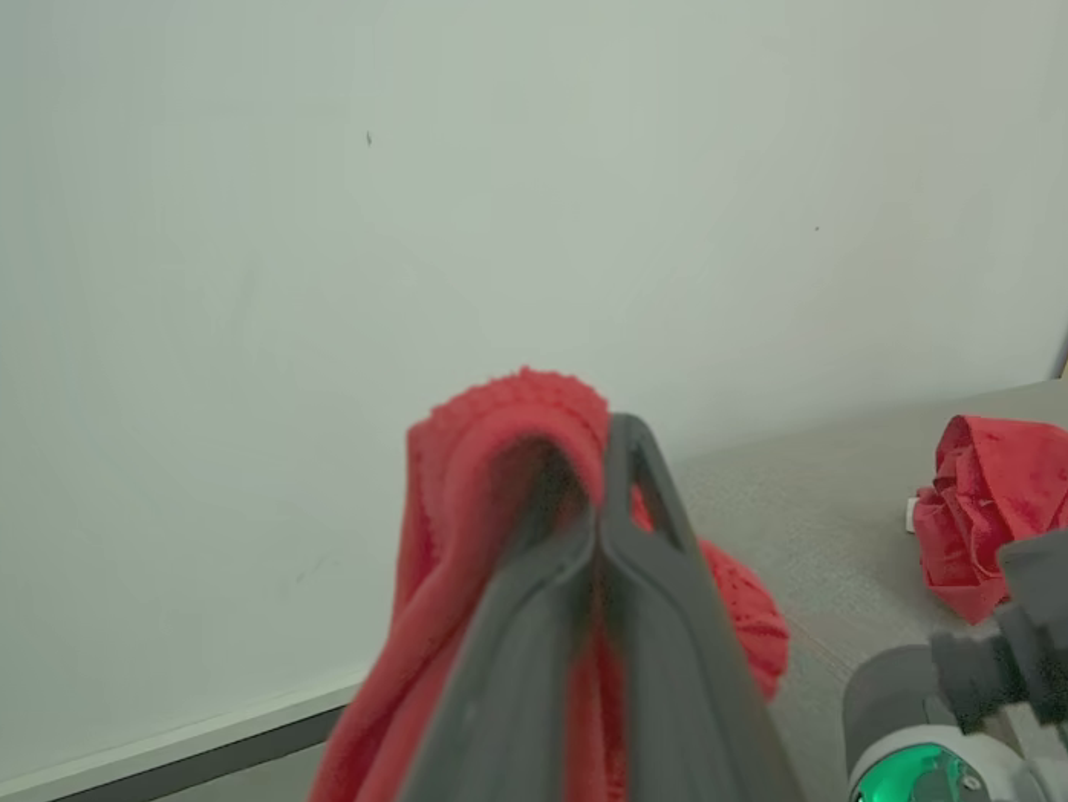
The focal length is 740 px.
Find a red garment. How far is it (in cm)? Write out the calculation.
Position in the image: (1013, 467)
Endpoints: (921, 561), (1065, 431)
Span in pixels = √((1065 - 921)² + (561 - 431)²) = 194 px
Physical span ≈ 14.1 cm
Depth = focal length × physical span / span in pixels = 740 × 14.1 / 194 = 53.8 cm
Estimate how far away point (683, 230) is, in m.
0.787
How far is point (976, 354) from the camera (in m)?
1.253
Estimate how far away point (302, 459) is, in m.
0.644
